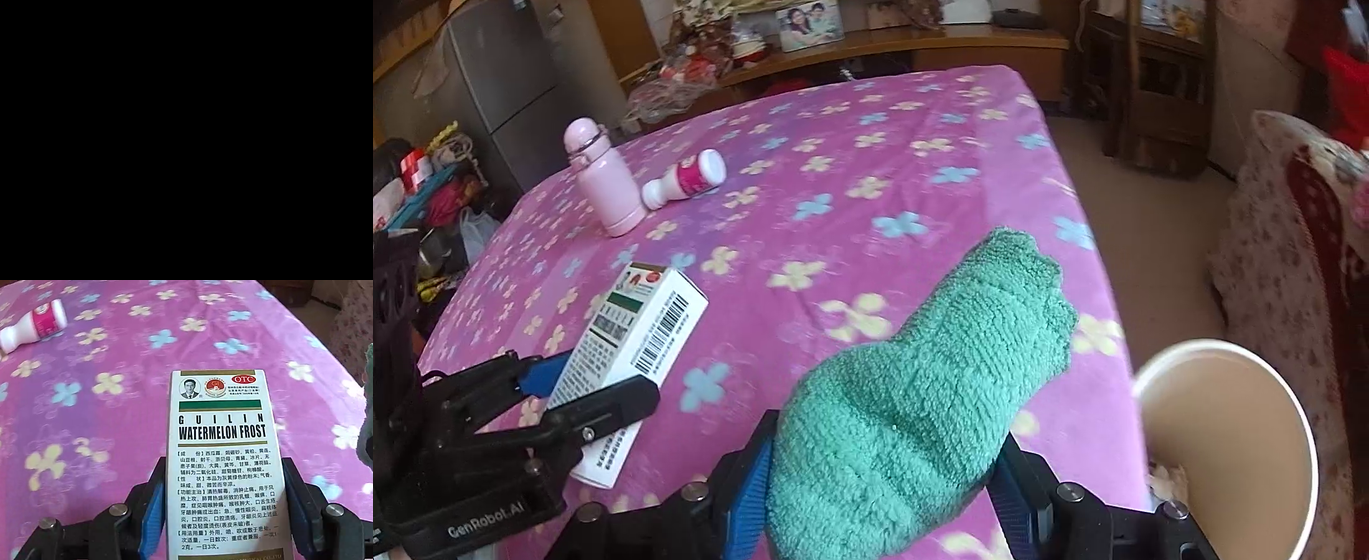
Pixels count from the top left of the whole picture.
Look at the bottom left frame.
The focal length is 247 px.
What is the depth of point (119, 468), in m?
0.192
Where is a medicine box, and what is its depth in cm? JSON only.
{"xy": [225, 469], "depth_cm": 10.0}
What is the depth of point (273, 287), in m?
1.303
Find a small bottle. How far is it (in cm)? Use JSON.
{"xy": [36, 323], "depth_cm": 26.0}
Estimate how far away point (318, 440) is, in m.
0.240
